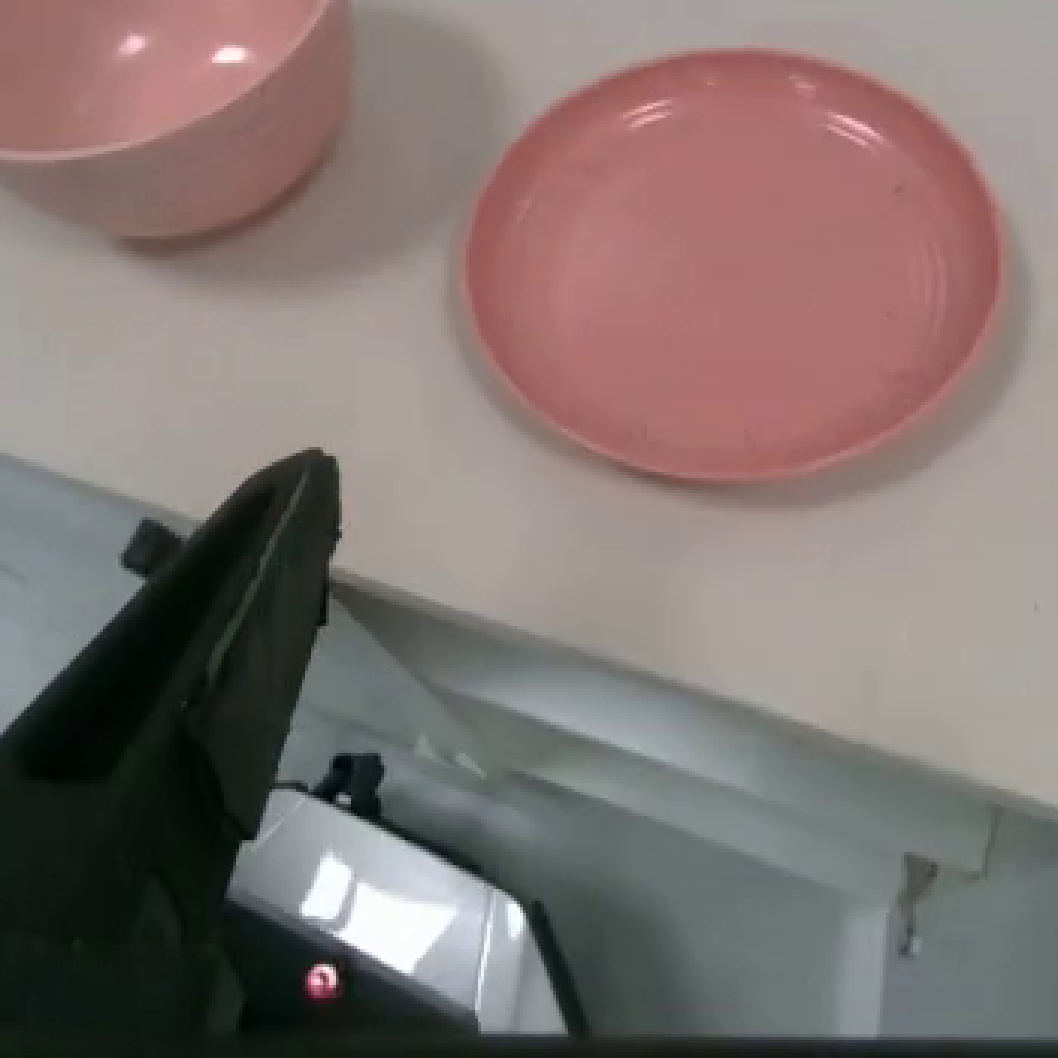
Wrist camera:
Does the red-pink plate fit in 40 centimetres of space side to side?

yep

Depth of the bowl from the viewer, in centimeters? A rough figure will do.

38 centimetres

